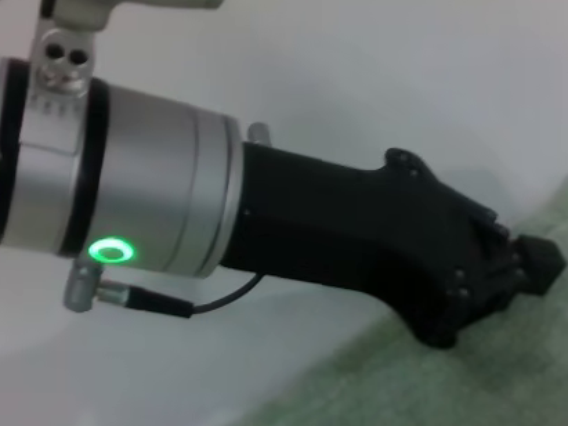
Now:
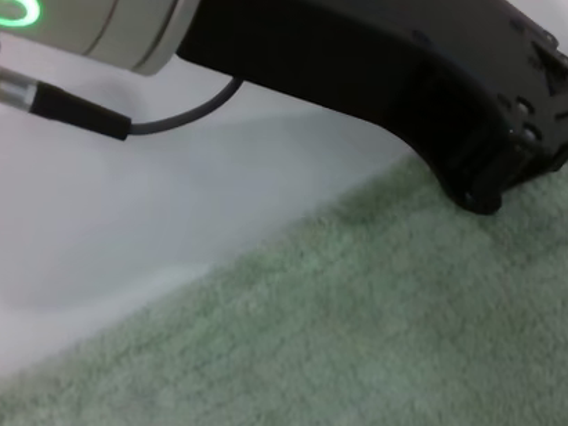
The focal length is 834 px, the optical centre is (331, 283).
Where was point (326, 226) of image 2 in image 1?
[327, 374]
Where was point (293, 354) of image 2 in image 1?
out of view
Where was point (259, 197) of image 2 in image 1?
[277, 354]
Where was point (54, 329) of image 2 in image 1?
out of view
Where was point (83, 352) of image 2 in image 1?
out of view
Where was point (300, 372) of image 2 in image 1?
out of view
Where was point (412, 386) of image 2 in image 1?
out of view
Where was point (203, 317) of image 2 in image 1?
out of view
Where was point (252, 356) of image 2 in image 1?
out of view
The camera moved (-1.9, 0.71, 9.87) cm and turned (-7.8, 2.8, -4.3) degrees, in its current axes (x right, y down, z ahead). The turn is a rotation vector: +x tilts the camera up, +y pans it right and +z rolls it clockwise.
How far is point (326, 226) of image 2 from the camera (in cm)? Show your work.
Match in image 1: (327, 374)
Lens distortion: small
Corrected for the turn = (327, 374) rotated by (7.8, -2.8, 4.3) degrees = (284, 258)
Shift in x = 284 − 326 = -42 px
Pixels from centre = 284 − 331 = -47 px
Depth = (focal length × move right − pixels from centre × move ahead) ÷ shift = (834 × (-1.9) − (-47) × 9.87) ÷ (-42) = (-1584.6 − (-463.89)) ÷ (-42) = -1120.71 ÷ (-42) = 26.7 cm
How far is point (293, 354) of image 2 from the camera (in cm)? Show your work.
Match in image 1: out of view, so can't triangulate
Estimated depth ≈ 24.4 cm
